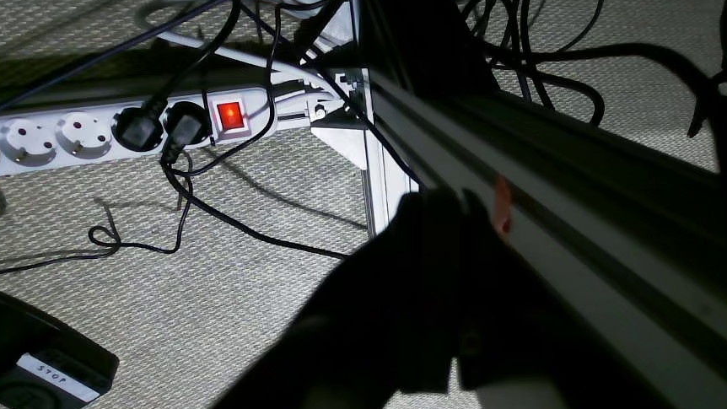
**which is deeper pixel (96, 56) or pixel (611, 21)**
pixel (611, 21)

**How far away from the viewer does pixel (590, 16) sit in centimetres? A rough figure will do. Say it as you would aloud.**
sixty-one centimetres

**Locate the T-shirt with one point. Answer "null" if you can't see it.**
null

**Where along the depth axis is the white power strip at (78, 133), counting from the camera in centimetres? A rough figure will do. Say it as you would aloud. Answer "null" if you can't see it.**
forty-seven centimetres

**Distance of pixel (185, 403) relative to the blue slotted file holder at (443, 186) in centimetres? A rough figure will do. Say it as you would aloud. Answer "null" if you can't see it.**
null

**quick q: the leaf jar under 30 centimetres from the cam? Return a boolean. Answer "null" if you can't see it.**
null

**Find the black pedal labelled STOP and give the pixel. Answer "null" if you can't see it.**
(52, 379)

